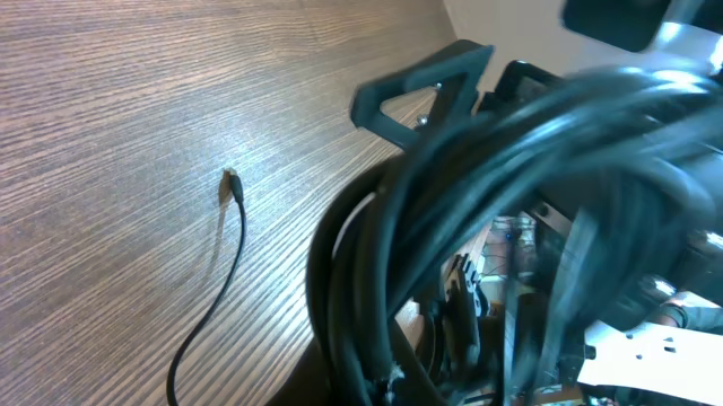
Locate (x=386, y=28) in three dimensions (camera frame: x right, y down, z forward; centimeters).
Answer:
(3.6, -25.4, 52.8)

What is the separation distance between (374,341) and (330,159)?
0.315m

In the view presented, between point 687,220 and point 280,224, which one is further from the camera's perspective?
point 280,224

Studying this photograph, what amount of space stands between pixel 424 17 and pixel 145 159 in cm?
57.2

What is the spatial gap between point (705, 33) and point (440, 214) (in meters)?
0.130

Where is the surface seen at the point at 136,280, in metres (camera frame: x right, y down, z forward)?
(-0.135, 0.046, 0.217)

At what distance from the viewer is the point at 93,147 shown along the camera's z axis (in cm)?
21.3

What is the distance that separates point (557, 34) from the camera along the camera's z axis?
687 mm

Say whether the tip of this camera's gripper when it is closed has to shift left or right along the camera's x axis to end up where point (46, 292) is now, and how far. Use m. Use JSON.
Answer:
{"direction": "left", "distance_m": 0.160}

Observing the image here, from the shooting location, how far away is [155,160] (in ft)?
0.784

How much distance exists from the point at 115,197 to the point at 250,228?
94 millimetres

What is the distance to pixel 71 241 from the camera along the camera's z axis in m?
0.196

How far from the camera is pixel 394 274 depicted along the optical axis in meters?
0.080

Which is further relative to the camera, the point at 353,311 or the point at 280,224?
the point at 280,224

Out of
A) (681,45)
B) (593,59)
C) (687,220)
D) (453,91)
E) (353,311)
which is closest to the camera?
(353,311)

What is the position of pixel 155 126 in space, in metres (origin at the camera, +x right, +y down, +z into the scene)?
(-0.138, -0.052, 0.243)

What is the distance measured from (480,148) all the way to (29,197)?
0.732ft

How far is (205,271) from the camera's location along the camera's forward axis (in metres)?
0.251

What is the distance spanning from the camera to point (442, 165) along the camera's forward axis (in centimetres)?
8.2

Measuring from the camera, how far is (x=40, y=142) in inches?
7.62

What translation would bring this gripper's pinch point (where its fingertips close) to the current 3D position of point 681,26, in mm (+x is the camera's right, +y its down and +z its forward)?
(113, -96, 32)

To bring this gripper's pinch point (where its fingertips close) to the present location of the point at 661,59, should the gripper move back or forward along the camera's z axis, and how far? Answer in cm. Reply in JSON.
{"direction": "forward", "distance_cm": 4.1}

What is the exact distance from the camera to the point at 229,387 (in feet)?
0.817

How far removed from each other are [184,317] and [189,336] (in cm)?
1.3

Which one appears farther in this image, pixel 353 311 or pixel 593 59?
pixel 593 59

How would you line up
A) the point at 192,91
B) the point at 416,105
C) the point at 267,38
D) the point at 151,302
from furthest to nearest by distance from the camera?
the point at 416,105, the point at 267,38, the point at 192,91, the point at 151,302

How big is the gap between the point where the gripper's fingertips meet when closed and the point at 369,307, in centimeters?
2.5
